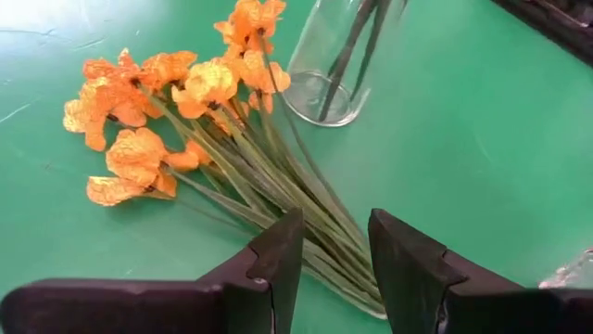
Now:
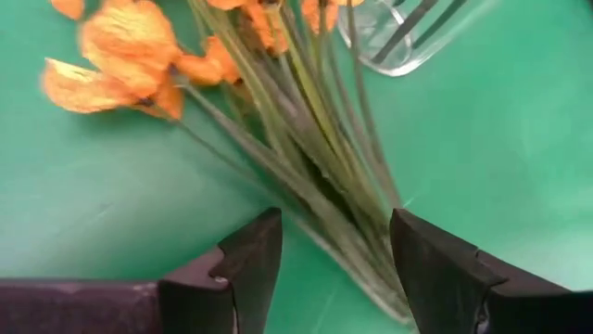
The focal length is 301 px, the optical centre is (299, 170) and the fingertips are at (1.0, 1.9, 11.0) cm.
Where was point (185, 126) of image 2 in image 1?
[182, 201]
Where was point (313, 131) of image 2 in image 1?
[272, 185]
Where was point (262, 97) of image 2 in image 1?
[228, 168]
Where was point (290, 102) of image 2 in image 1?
[252, 168]
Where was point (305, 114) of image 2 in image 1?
[264, 175]
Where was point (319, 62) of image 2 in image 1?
[269, 136]
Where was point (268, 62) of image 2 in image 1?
[232, 145]
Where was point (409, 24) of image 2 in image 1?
[336, 80]
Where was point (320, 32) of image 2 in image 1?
[262, 115]
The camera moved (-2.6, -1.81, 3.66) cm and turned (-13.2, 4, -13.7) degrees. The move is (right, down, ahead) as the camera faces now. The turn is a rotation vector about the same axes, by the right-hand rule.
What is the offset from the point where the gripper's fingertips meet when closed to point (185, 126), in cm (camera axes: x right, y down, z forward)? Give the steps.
Match in image 1: (182, 201)
Lens distortion: small
Without the rotation = (182, 201) rotated by (13.2, -4, 13.7) degrees = (160, 99)
Shift in y = 99 − 126 = -27 px
Pixels from centre = 99 − 170 = -71 px
Depth = (focal length × move down − pixels from centre × move ahead) / shift = (301 × (-1.81) − (-71) × 3.66) / (-27) = (-544.81 − (-259.86)) / (-27) = -284.95 / (-27) = 10.6 cm
Right of the camera = (x − centre x) × depth / focal length = (185 − 299) × 10.6 / 301 = -4.0 cm
Down from the camera = (y − centre y) × depth / focal length = (126 − 170) × 10.6 / 301 = -1.5 cm
From the fingertips = (right, down, depth) − fingertips = (-4.0, -1.5, 10.6) − (1.0, 1.9, 11.0) = (-5.0, -3.4, -0.4) cm
Between the fingers? no
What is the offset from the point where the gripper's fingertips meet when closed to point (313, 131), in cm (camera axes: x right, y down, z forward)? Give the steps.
Match in image 1: (272, 185)
Lens distortion: small
Without the rotation = (272, 185) rotated by (13.2, -4, 13.7) degrees = (256, 106)
Shift in x = 256 − 313 = -57 px
Pixels from centre = 256 − 299 = -43 px
Depth = (focal length × move right − pixels from centre × move ahead) / shift = (301 × (-2.6) − (-43) × 3.66) / (-57) = (-782.6 − (-157.38)) / (-57) = -625.22 / (-57) = 11.0 cm
Right of the camera = (x − centre x) × depth / focal length = (313 − 299) × 11.0 / 301 = 0.5 cm
Down from the camera = (y − centre y) × depth / focal length = (131 − 170) × 11.0 / 301 = -1.4 cm
From the fingertips = (right, down, depth) − fingertips = (0.5, -1.4, 11.0) − (1.0, 1.9, 11.0) = (-0.5, -3.3, 0.0) cm
Between the fingers? no
